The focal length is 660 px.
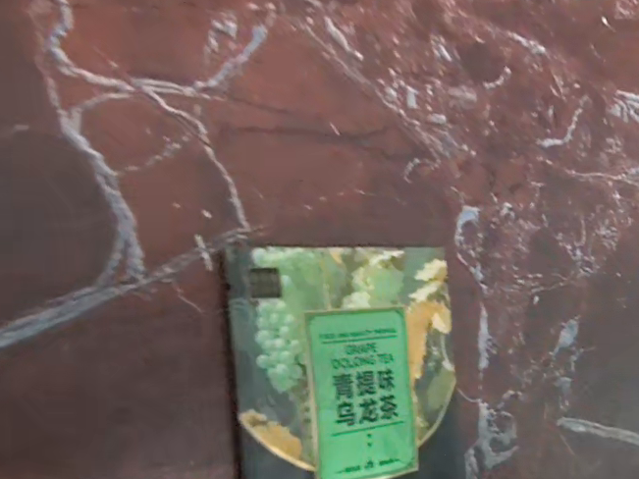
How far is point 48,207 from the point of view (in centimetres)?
17.5

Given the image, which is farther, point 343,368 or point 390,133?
point 390,133

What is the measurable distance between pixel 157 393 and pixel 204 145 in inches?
2.57

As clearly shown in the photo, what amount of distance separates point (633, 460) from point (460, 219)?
0.13 m

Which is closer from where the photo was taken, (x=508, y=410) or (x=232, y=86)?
(x=232, y=86)

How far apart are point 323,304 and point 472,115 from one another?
0.306ft

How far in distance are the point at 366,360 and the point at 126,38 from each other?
10.7 cm

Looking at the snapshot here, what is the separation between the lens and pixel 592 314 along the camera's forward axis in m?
0.26

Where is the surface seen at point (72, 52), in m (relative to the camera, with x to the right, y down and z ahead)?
(-0.060, -0.043, 0.185)

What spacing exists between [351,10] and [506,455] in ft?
0.50

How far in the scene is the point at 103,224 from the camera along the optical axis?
0.18 metres

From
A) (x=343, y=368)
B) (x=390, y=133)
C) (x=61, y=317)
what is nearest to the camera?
(x=61, y=317)

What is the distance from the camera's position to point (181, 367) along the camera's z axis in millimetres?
182

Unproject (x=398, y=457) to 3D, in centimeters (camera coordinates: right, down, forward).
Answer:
(2.6, 6.6, 20.3)

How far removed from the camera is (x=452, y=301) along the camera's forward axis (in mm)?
227

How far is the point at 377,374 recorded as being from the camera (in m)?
0.20

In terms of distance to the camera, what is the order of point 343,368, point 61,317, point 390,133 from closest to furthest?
point 61,317
point 343,368
point 390,133

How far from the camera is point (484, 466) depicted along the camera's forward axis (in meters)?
0.22

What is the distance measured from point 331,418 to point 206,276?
0.173ft

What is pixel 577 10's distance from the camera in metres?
0.28

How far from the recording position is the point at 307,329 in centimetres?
19.7

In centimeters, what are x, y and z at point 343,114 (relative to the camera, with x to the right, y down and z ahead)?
(0.9, -3.6, 21.8)

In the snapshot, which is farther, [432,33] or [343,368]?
[432,33]
